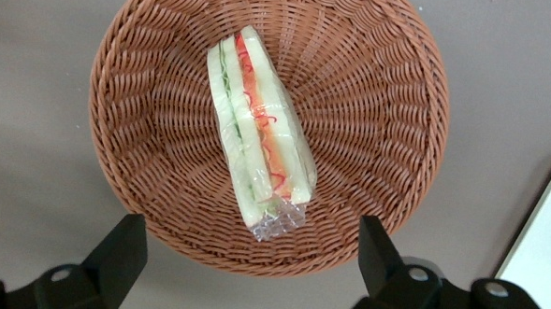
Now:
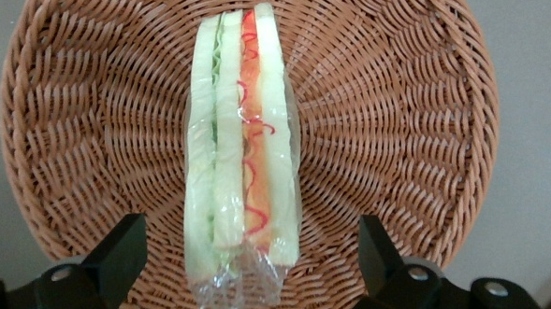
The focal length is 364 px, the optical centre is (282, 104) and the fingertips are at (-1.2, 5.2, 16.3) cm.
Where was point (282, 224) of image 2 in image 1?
[294, 178]
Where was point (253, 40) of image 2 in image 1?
[246, 57]
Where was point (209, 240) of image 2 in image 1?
[252, 199]
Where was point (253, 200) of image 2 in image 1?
[273, 168]
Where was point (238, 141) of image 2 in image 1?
[254, 133]
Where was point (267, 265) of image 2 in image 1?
[291, 205]
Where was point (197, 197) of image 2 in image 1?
[238, 175]
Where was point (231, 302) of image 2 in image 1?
[274, 231]
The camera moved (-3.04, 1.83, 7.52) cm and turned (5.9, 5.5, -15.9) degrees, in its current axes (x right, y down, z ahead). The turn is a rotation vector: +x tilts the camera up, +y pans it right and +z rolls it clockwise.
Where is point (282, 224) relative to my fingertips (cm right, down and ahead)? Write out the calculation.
In image 1: (294, 178)
Lens distortion: small
Corrected for the turn = (294, 178) rotated by (-5.9, -5.5, 15.9) degrees = (233, 214)
Shift in x = 233 - 282 = -49 px
Pixels from centre = 233 - 282 = -49 px
Depth = (focal length × move right - pixels from centre × move ahead) / shift = (364 × (-3.04) - (-49) × 7.52) / (-49) = (-1106.56 - (-368.48)) / (-49) = -738.08 / (-49) = 15.1 cm
Right of the camera = (x - centre x) × depth / focal length = (282 - 282) × 15.1 / 364 = 0.0 cm
Down from the camera = (y - centre y) × depth / focal length = (224 - 104) × 15.1 / 364 = 5.0 cm
From the fingertips = (right, down, depth) - fingertips = (0.0, 5.0, 15.1) - (-1.2, 5.2, 16.3) = (1.2, -0.2, -1.2) cm
Would the fingertips close on that exact spot? yes
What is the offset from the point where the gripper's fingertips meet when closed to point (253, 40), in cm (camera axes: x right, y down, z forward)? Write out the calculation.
In image 1: (246, 57)
Lens distortion: small
Corrected for the turn = (246, 57) rotated by (-5.9, -5.5, 15.9) degrees = (220, 81)
Shift in y = 81 - 40 = 41 px
Pixels from centre = 81 - 104 = -23 px
Depth = (focal length × move down - pixels from centre × move ahead) / shift = (364 × 1.83 - (-23) × 7.52) / 41 = (666.12 - (-172.96)) / 41 = 839.08 / 41 = 20.5 cm
Right of the camera = (x - centre x) × depth / focal length = (253 - 282) × 20.5 / 364 = -1.6 cm
Down from the camera = (y - centre y) × depth / focal length = (40 - 104) × 20.5 / 364 = -3.6 cm
From the fingertips = (right, down, depth) - fingertips = (-1.6, -3.6, 20.5) - (-1.2, 5.2, 16.3) = (-0.4, -8.8, 4.2) cm
Would the fingertips close on that exact spot? no
